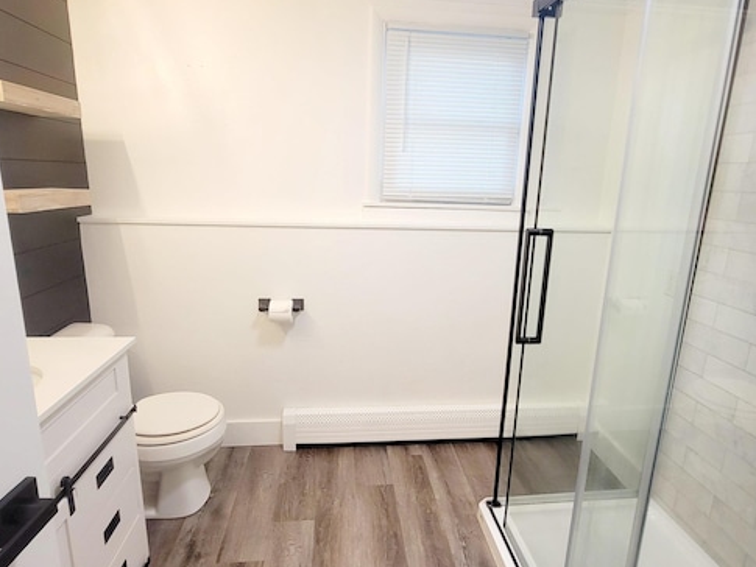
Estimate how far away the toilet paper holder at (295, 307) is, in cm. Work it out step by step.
Endpoints: (257, 305), (304, 305)
Real span ~ 24.4 cm
Apparent span = 304 - 257 = 47 px
Focal length ~ 420 px
Distance from the camera = focal length * real span / apparent span = 420 * 24.4 / 47 = 218.0 cm
